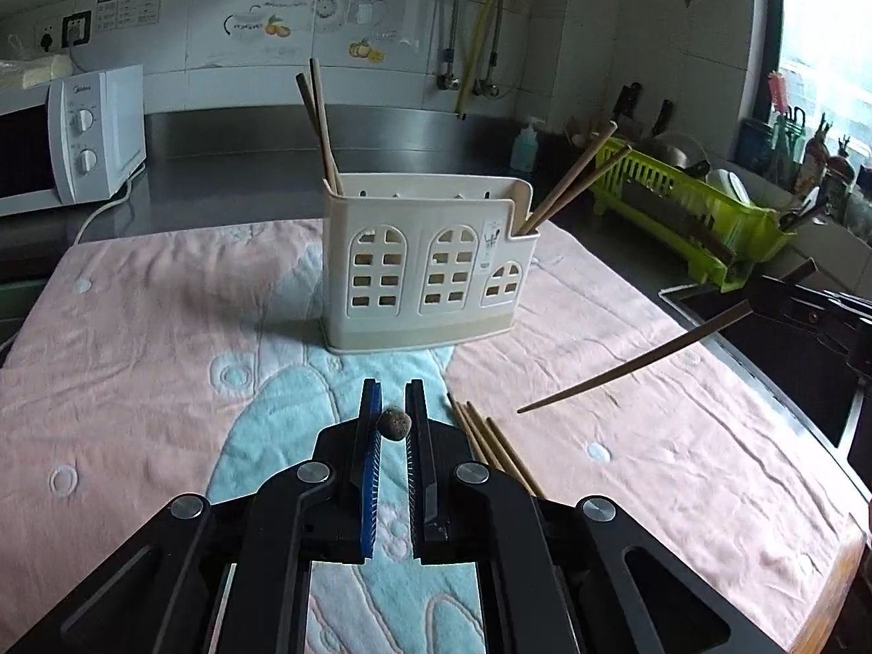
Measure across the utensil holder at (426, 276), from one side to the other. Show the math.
True size ≈ 15.7 cm
Edges: (430, 175), (430, 347)
Size in the image = 347 − 175 = 172 px
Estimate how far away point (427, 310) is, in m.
0.36
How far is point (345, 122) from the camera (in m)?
1.05
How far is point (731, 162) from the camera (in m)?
0.75
